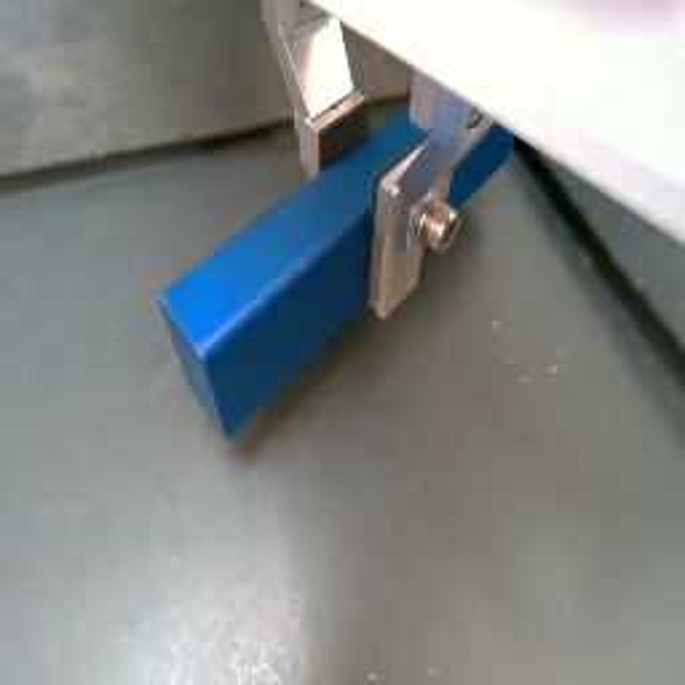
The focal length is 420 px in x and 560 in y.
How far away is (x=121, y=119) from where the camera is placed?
0.19 m

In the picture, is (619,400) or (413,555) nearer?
(413,555)

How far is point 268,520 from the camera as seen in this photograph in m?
0.13

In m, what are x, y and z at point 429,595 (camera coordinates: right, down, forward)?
(0.027, 0.054, 0.119)

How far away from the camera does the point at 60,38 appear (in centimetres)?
17.9

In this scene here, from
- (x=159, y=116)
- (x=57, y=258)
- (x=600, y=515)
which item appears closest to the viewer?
(x=600, y=515)

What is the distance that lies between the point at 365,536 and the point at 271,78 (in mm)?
164

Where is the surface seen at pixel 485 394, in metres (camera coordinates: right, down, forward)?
(0.054, 0.013, 0.149)

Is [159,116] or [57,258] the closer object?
[57,258]

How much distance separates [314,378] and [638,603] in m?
0.11

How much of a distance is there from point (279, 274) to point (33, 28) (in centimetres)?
15.3

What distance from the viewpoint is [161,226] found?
0.18 meters

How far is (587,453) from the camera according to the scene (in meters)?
0.14

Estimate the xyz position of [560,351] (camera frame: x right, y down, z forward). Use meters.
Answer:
(0.086, 0.002, 0.159)

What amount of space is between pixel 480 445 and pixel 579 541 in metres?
0.04

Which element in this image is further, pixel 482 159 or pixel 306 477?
pixel 482 159

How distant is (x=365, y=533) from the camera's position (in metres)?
0.13

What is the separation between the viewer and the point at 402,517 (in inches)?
5.08

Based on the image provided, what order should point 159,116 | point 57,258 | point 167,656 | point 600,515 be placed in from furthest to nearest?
point 159,116 > point 57,258 > point 600,515 > point 167,656

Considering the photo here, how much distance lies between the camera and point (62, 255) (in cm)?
17.3

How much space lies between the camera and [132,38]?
0.18m

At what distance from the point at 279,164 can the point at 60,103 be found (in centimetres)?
9.8

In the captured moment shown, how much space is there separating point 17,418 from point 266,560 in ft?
0.30
